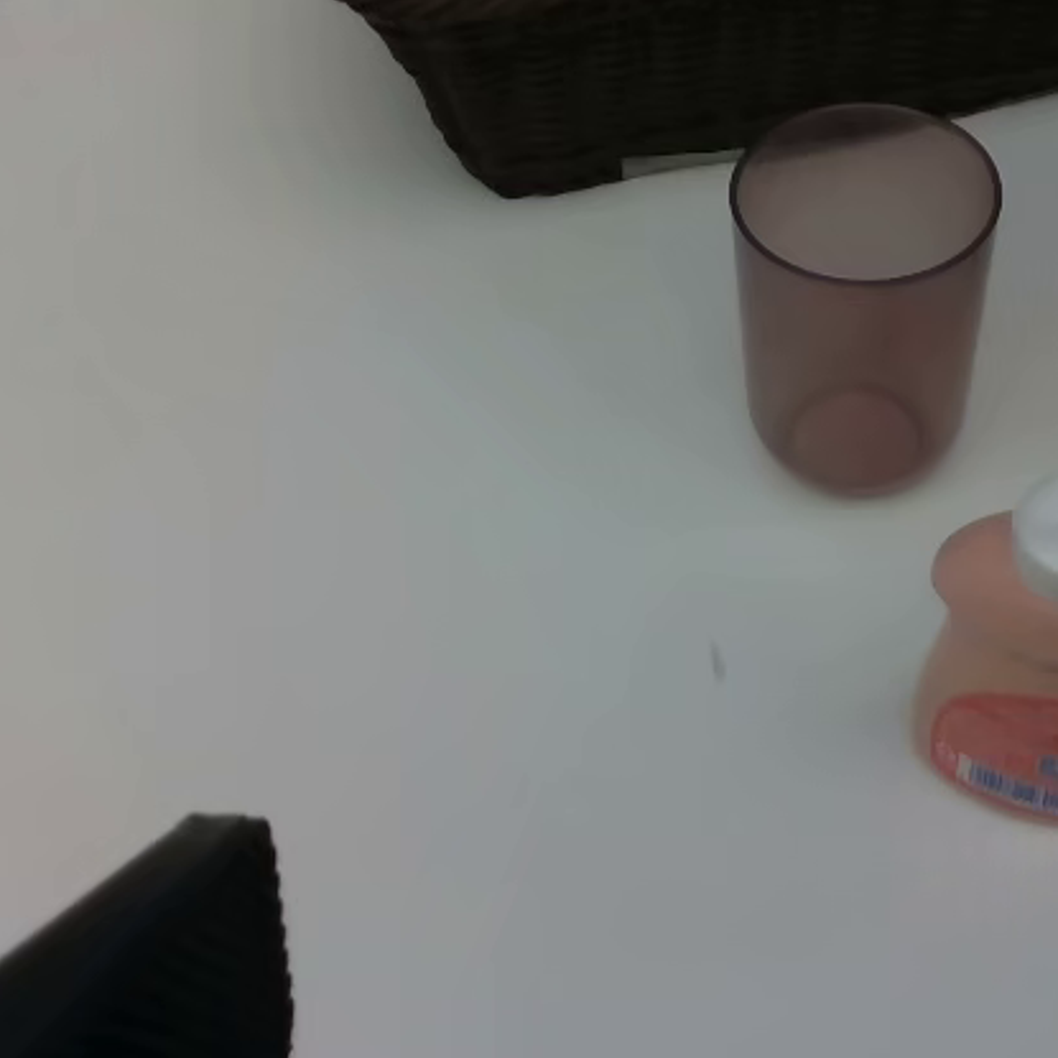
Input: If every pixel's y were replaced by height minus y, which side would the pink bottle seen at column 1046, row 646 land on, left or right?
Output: right
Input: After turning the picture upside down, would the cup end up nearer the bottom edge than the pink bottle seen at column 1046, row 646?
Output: yes
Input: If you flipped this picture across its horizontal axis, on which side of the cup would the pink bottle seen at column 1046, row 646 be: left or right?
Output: right
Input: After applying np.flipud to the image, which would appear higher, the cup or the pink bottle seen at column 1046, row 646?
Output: the pink bottle
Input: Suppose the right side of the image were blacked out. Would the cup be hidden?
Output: yes
